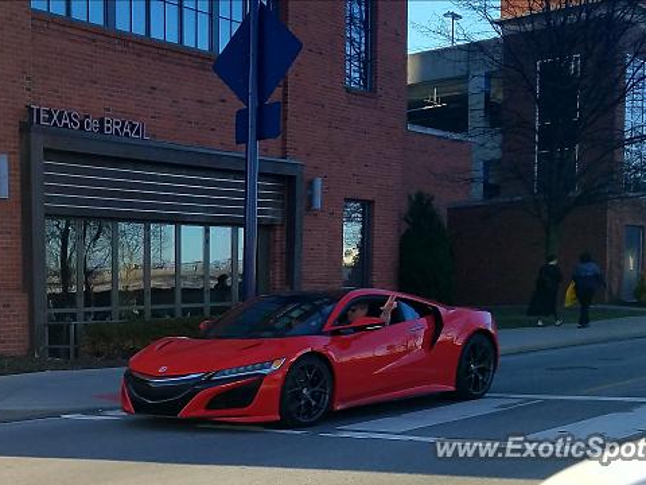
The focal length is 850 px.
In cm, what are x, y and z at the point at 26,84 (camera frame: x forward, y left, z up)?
(1404, 490, 261)

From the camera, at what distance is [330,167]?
19.4 meters

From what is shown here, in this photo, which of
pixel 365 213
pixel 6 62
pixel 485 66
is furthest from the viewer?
pixel 485 66

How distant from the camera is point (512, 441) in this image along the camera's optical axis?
24.0 feet

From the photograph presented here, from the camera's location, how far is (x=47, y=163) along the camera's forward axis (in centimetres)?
1439

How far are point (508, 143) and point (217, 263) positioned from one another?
1031cm

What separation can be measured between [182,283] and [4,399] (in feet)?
23.9

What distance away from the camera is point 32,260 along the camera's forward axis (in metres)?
13.8

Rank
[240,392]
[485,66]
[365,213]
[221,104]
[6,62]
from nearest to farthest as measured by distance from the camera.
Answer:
[240,392], [6,62], [221,104], [365,213], [485,66]

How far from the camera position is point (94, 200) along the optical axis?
15.1m

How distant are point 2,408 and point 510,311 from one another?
17628 millimetres

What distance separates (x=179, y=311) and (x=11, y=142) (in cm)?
487

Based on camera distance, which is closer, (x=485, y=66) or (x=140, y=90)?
(x=140, y=90)

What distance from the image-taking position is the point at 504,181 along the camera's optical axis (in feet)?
76.0

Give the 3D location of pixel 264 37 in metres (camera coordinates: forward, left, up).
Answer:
(12.53, 0.86, 3.03)

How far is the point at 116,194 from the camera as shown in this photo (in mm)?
15407

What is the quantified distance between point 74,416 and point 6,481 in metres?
2.92

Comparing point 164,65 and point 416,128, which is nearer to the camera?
point 164,65

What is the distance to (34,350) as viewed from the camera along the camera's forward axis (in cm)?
1380

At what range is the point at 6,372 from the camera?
1208 cm

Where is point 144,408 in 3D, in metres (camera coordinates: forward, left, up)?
(8.08, 1.70, -1.58)

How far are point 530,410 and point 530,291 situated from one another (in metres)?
20.4

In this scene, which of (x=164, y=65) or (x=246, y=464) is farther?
(x=164, y=65)
